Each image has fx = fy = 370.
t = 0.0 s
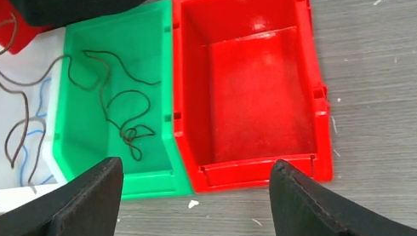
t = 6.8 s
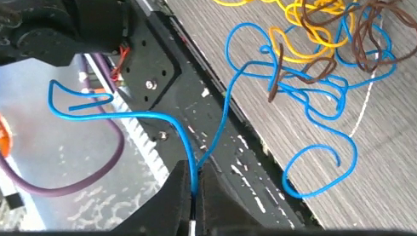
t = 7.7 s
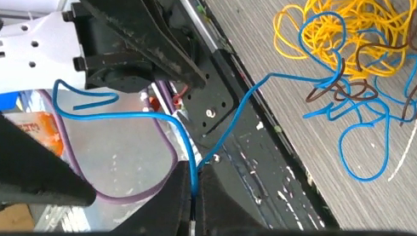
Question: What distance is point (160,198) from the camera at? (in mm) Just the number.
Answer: 99

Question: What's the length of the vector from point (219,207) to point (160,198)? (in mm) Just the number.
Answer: 17

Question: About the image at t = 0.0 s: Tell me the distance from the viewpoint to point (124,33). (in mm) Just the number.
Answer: 389

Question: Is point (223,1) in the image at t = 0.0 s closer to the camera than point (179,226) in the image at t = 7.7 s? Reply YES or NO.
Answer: NO

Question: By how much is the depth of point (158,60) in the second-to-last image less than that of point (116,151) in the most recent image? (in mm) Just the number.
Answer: 237

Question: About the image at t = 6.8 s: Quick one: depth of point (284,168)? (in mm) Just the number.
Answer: 300

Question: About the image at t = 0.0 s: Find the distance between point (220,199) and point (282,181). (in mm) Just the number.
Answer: 234

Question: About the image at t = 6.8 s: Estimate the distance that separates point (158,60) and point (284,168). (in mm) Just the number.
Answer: 160

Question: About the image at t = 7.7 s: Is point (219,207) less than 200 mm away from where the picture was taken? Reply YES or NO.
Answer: YES

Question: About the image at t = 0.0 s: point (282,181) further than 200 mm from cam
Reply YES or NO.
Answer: NO

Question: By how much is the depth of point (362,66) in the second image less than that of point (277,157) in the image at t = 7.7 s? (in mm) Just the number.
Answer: 132

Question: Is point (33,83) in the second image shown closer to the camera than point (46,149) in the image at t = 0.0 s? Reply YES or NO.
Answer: NO

